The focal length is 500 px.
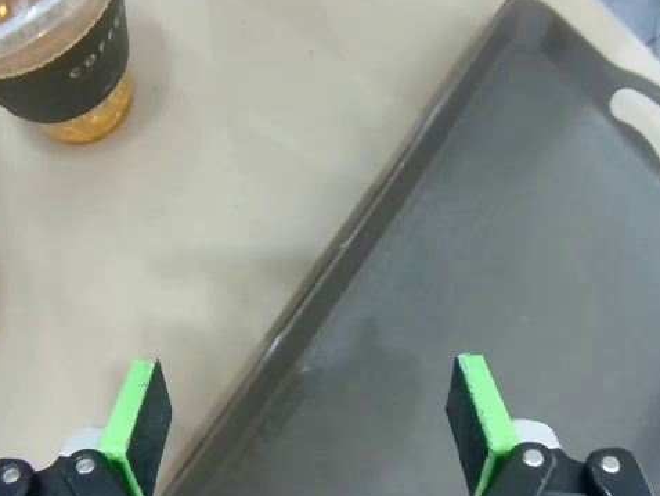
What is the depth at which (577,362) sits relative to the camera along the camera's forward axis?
283 millimetres

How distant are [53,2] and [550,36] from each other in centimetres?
29.2

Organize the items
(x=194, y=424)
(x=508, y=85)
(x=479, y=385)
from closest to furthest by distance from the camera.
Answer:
(x=479, y=385)
(x=194, y=424)
(x=508, y=85)

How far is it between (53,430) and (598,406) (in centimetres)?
32.5

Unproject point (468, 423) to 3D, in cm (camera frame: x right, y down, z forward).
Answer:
(3.4, 4.3, 11.5)

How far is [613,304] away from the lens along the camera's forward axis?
11.53 inches

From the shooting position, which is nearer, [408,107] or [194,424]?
[194,424]

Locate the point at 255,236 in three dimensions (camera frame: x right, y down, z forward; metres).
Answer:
(-0.038, -0.006, 0.252)

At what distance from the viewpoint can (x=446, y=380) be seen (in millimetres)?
264

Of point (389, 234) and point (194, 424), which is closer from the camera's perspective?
point (194, 424)

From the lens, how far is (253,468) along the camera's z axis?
0.783 feet

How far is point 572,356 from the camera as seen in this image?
28.2 cm

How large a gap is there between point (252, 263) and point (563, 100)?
0.226 meters

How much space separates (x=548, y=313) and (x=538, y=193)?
0.239ft

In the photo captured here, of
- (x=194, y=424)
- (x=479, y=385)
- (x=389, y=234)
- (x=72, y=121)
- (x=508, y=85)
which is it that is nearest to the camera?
(x=479, y=385)

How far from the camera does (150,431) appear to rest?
0.376 feet

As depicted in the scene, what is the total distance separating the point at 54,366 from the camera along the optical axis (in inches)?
8.87

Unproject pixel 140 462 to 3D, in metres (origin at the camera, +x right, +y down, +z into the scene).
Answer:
(-0.043, 0.050, 0.103)

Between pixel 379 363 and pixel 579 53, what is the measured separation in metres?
0.235

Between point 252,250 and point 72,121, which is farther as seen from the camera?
point 252,250

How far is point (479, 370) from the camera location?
0.123 m

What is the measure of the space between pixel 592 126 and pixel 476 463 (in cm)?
27.7

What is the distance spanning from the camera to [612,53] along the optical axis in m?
0.317
